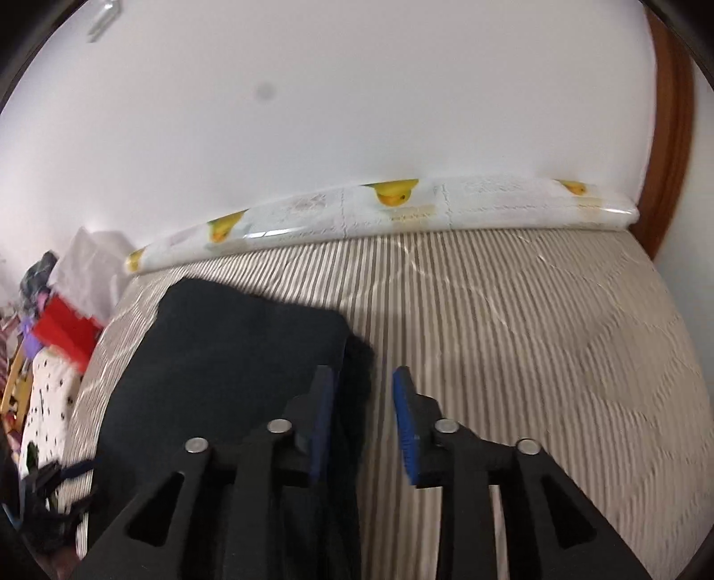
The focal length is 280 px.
What's the distance from my viewpoint to point column 498, row 452? No need to be exact. ~70 millimeters
Measure how far point column 498, row 452 and point column 517, row 216 are from each other. No need to be exact. ~292 millimeters
For this image, determine the depth of point column 279, row 189. No need to be exact. ~345 millimeters
How far from point column 175, row 103 is point column 510, row 480? No need to be exact. ~473 millimeters
As seen in the photo, which lies farther from the camera: point column 500, row 249 or point column 510, row 480? point column 500, row 249
For this image, determine the depth of point column 175, row 103. No need to be exact. ~231 millimeters
How far back from the lens is point column 562, row 145? No need to be exact. ~245 millimeters
